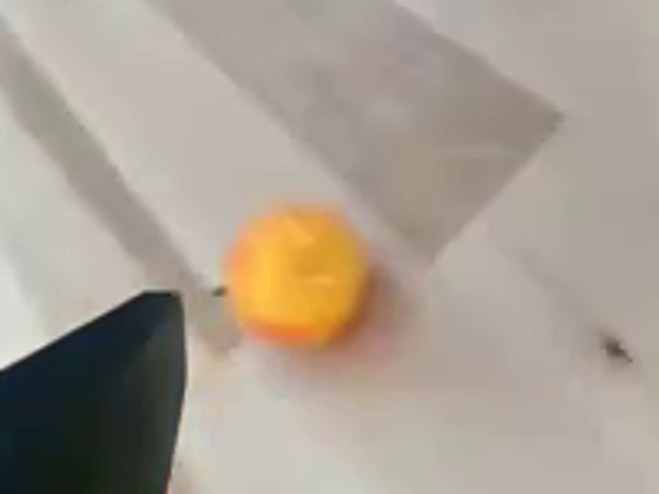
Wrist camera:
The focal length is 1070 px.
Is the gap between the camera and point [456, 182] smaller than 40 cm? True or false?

true

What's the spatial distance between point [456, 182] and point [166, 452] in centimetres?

15.9 cm

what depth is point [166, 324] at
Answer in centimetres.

10.2 cm

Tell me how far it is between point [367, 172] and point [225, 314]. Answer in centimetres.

5.0 cm

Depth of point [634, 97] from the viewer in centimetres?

23.5 cm

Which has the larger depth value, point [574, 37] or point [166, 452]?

point [574, 37]

